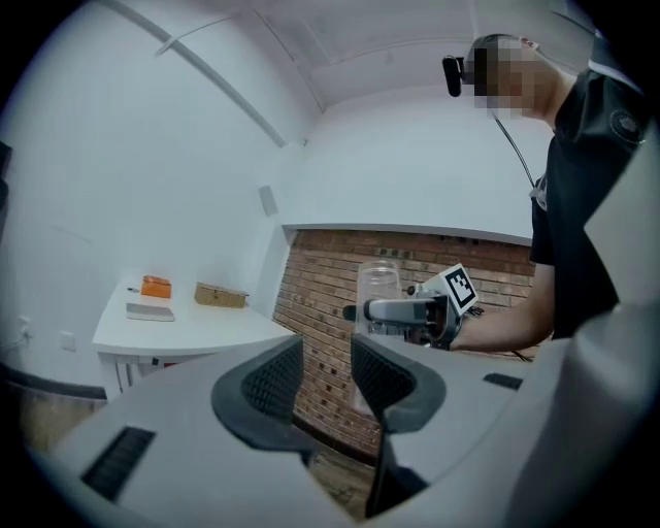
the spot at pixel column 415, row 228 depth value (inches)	29
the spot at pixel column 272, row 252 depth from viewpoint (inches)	43
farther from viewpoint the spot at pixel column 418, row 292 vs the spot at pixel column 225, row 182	spot at pixel column 225, row 182
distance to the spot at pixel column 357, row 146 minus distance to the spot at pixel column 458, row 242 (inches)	12
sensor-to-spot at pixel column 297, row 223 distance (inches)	41
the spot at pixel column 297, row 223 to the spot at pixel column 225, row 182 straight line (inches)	22
